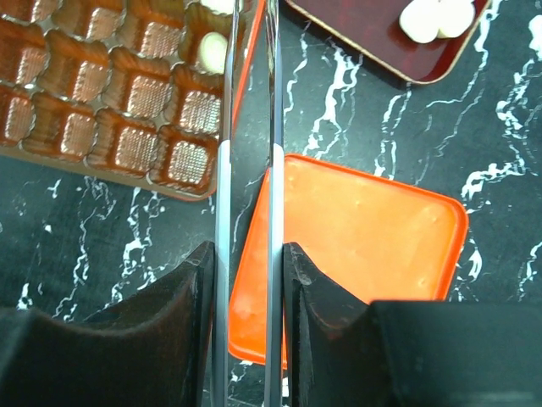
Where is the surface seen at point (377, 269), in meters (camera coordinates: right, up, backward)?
(0.096, -0.060, -0.332)

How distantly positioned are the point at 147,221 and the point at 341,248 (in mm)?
172

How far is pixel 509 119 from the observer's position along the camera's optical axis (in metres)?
0.34

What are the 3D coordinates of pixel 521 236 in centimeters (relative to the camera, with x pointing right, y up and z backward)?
(23.7, -3.1, -34.5)

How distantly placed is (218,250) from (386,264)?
0.24m

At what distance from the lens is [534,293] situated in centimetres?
35.0

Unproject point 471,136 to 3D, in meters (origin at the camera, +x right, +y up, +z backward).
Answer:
(0.183, 0.061, -0.335)

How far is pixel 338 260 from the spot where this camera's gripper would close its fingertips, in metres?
0.20

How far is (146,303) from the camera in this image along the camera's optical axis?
0.08 metres

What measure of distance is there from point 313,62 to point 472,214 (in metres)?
0.20

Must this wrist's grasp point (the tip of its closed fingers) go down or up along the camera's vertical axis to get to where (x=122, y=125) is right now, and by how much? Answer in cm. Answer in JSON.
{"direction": "up", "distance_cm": 8.1}

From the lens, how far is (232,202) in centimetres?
32.1

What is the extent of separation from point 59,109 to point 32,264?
13.6cm

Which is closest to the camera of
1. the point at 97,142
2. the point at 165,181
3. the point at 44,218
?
the point at 97,142

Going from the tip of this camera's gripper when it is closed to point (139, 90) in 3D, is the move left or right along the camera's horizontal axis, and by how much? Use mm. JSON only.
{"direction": "left", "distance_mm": 96}

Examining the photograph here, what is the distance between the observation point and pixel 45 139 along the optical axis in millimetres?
268

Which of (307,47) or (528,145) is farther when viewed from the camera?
(528,145)

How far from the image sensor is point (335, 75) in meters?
0.32

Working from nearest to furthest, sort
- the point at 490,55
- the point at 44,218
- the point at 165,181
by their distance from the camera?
1. the point at 165,181
2. the point at 44,218
3. the point at 490,55

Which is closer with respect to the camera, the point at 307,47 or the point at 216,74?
the point at 216,74

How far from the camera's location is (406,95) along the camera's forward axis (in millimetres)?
328

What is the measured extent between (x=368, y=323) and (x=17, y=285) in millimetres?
365

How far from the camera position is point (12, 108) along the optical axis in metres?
0.28

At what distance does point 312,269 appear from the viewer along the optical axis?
11.1cm

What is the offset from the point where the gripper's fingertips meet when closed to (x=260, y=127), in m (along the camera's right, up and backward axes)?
(0.000, 0.085, -0.170)

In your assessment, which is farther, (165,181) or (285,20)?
(285,20)

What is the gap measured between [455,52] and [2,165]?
393 mm
